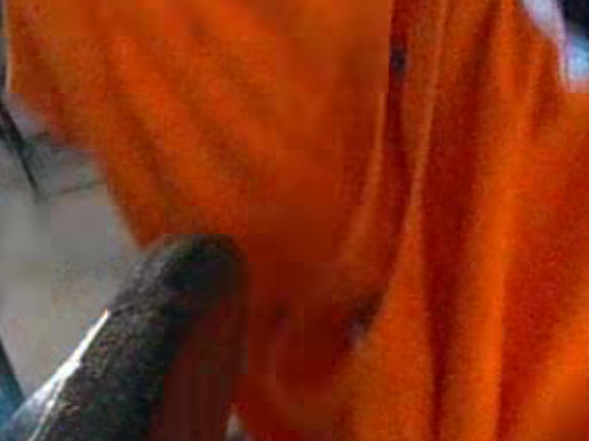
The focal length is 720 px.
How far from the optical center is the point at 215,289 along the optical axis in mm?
84

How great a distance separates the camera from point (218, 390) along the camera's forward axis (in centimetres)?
8.5

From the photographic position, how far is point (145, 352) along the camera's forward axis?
2.73 inches

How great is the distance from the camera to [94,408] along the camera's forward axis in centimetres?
6.4

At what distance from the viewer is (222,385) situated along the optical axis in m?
0.086

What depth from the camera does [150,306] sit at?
7.6 cm
